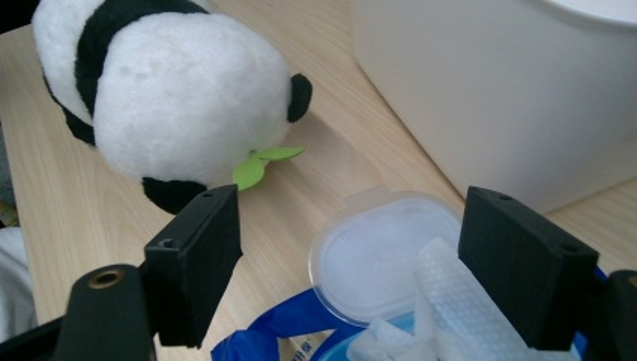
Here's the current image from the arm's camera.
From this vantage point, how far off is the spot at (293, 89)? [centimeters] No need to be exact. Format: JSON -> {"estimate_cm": 21}
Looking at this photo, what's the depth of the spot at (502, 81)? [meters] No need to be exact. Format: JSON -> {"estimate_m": 0.16}
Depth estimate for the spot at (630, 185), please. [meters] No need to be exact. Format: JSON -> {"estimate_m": 0.23}
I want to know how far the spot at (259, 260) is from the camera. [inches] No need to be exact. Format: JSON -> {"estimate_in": 9}
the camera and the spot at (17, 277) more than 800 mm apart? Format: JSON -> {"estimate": false}
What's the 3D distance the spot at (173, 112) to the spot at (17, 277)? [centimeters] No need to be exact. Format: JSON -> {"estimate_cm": 31}
